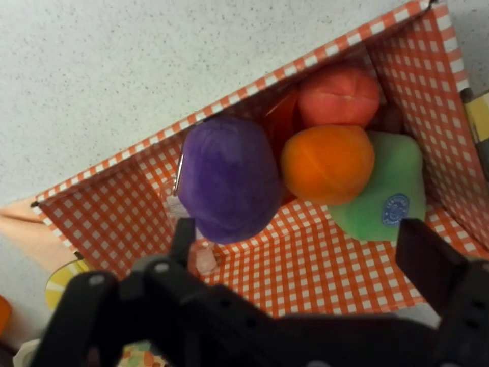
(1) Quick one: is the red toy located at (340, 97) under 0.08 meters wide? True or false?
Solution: True
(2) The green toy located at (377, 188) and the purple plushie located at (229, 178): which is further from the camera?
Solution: The green toy
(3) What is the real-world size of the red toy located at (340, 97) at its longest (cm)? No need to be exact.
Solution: Around 5 centimeters
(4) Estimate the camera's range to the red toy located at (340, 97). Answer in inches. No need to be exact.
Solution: Around 9 inches
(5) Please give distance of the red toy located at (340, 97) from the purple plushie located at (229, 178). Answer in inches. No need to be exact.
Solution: Around 3 inches
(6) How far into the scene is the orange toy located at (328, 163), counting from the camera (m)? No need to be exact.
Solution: Around 0.22 meters
